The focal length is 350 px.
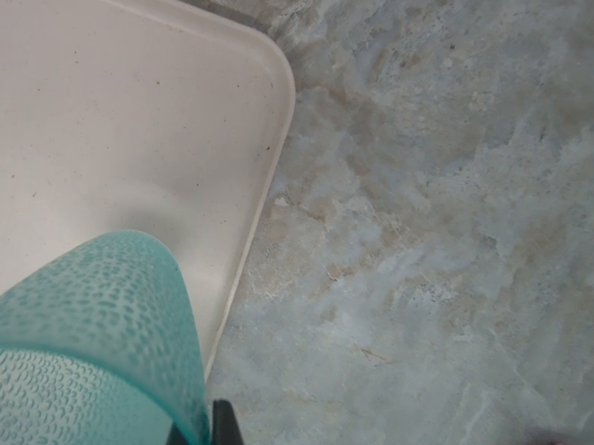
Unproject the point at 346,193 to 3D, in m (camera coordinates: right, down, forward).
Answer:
(0.028, -0.017, 0.235)

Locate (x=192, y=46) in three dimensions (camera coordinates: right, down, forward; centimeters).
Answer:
(-5.8, -9.3, 18.7)

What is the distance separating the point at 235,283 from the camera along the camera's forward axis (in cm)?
21.2

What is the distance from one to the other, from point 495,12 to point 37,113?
0.269m

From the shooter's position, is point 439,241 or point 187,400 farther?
point 439,241

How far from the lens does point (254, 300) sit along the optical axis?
0.232m

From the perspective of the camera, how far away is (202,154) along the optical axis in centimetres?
20.1

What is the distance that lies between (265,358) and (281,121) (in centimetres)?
14.8

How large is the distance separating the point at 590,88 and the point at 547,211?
0.233 feet

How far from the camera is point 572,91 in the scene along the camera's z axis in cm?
26.2

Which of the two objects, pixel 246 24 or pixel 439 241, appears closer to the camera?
pixel 246 24

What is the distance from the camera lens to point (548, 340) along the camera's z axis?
0.978 feet

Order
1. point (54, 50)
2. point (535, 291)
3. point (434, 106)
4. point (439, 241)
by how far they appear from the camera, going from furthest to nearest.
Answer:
point (535, 291), point (439, 241), point (434, 106), point (54, 50)

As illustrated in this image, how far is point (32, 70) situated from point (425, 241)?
10.20 inches

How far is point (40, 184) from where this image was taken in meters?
0.176

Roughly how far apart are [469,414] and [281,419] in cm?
13.7

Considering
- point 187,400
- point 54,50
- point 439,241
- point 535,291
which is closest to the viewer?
point 187,400

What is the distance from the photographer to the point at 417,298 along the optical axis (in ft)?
0.866

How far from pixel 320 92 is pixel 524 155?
13.6cm

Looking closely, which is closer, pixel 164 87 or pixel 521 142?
pixel 164 87

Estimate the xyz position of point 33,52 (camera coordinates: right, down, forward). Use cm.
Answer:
(-14.3, -8.9, 16.2)

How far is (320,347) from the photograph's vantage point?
25.2 centimetres

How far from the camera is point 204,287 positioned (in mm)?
216
